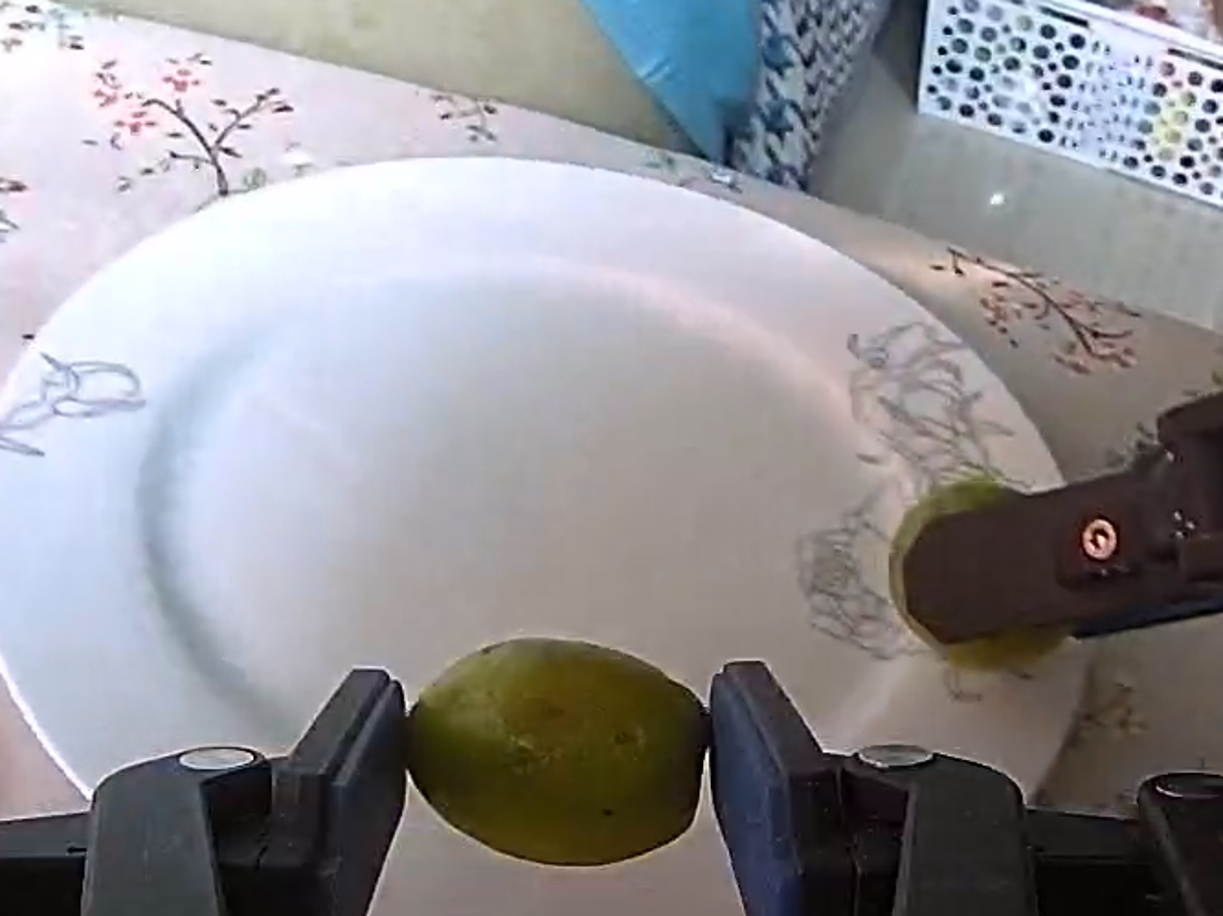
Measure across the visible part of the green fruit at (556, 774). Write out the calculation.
Physical size ≈ 2.3 cm
Endpoints: (552, 867), (563, 640)
Size in pixels = √((563 − 552)² + (867 − 640)²) = 227 px
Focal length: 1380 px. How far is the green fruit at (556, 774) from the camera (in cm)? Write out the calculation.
Depth = focal length × physical size / size in pixels = 1380 × 2.3 / 227 = 14.0 cm
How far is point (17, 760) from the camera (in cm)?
19.7
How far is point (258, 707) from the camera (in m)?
0.207
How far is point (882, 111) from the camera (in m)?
1.224
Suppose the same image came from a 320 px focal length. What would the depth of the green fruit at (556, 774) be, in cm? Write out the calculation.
Depth = focal length × physical size / size in pixels = 320 × 2.3 / 227 = 3.2 cm
